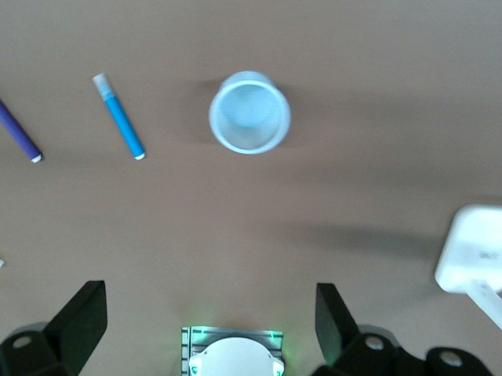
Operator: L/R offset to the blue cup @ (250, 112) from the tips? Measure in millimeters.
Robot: right: 30
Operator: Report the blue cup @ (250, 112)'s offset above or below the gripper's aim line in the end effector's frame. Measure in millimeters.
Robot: up: 89
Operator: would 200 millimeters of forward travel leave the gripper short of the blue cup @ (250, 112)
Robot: yes
